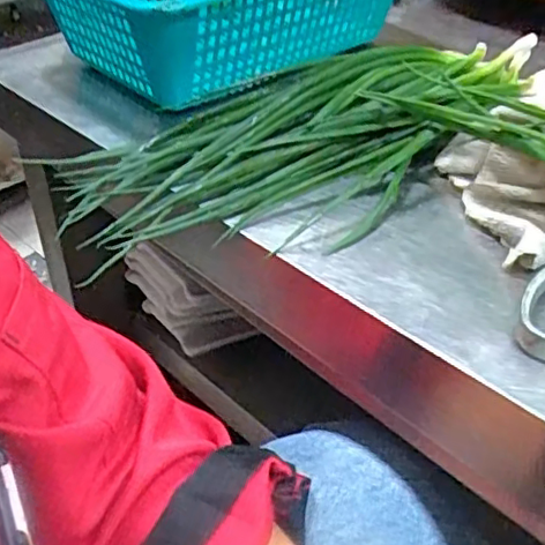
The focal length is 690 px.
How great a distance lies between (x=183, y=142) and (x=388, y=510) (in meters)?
0.255

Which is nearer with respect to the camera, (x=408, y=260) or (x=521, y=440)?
(x=521, y=440)

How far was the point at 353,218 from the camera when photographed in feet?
1.332

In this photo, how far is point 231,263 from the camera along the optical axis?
0.404 metres

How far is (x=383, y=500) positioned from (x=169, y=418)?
0.119 m

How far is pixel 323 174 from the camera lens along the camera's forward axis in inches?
16.55

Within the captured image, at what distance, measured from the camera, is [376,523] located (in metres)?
0.361

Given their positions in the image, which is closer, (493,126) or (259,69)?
(493,126)

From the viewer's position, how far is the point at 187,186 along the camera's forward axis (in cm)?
42.1

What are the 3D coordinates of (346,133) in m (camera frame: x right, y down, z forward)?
(0.047, -0.088, 0.437)

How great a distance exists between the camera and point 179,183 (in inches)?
16.62

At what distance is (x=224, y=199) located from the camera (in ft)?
1.340

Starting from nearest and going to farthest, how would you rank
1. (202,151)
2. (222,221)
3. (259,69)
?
(222,221) < (202,151) < (259,69)

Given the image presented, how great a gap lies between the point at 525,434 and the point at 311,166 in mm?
199

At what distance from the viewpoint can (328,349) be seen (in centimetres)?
37.6

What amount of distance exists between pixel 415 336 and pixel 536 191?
0.142 metres

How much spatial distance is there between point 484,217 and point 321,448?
0.522ft

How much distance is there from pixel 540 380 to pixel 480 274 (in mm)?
80

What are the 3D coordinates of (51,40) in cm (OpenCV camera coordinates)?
(-19.0, -19.9, 58.2)

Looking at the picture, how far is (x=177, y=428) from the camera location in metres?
0.355

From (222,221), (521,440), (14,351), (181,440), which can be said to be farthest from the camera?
(222,221)

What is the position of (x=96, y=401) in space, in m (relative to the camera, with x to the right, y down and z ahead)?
(-0.081, 0.059, 0.319)

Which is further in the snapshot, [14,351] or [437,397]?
[437,397]
